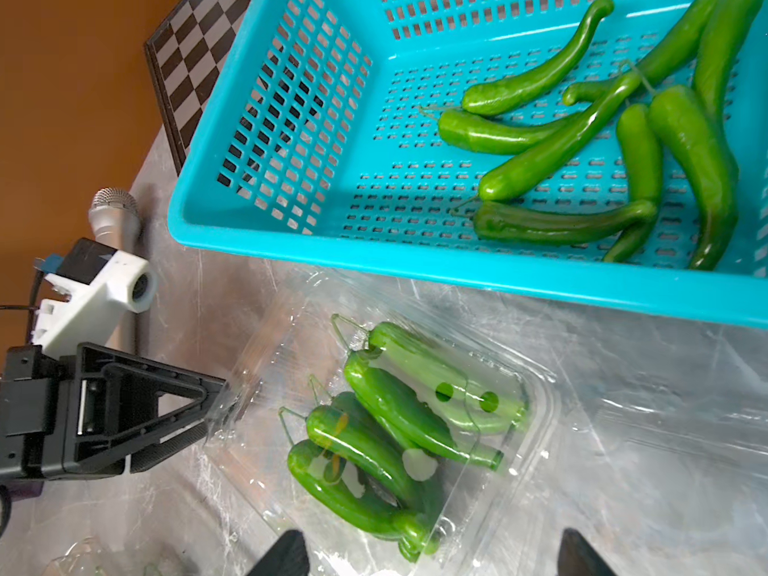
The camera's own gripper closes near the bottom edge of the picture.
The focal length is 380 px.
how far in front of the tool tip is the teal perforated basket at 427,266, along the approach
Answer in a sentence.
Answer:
The fingertips would come level with the teal perforated basket at 427,266 after a forward move of 0.085 meters.
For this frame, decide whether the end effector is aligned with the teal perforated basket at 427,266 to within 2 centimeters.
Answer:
no
